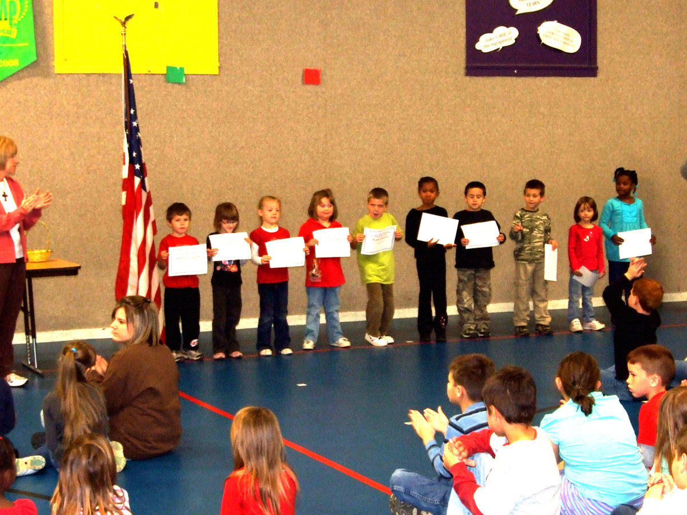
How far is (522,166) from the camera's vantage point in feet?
32.0

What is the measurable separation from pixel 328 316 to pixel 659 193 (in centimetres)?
478

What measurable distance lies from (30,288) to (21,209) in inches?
45.2

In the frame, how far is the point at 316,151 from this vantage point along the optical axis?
29.6ft

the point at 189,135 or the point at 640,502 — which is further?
the point at 189,135

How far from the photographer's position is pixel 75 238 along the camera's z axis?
27.3ft

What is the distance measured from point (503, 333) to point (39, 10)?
537cm

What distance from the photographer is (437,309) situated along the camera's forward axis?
814 cm

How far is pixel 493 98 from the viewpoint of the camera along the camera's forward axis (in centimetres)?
962

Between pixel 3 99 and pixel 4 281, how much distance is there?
2.65 m

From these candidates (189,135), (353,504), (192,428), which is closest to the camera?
(353,504)

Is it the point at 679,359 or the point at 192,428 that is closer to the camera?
the point at 192,428

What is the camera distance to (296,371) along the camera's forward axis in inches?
268

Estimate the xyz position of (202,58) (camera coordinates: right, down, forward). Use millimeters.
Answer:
(-1399, -1977, 8539)

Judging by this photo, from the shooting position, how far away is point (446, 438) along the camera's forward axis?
10.9ft

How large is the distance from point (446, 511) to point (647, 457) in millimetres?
1005

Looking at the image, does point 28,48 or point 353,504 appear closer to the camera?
point 353,504

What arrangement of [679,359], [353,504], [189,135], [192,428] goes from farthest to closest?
[189,135], [679,359], [192,428], [353,504]

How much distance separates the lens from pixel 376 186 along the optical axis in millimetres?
9227

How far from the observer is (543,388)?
617 centimetres

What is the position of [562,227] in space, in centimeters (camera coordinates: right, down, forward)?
(253, -35, 995)

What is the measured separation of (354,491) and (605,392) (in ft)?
8.28

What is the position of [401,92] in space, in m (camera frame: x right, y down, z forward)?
(0.62, -1.77, 9.26)
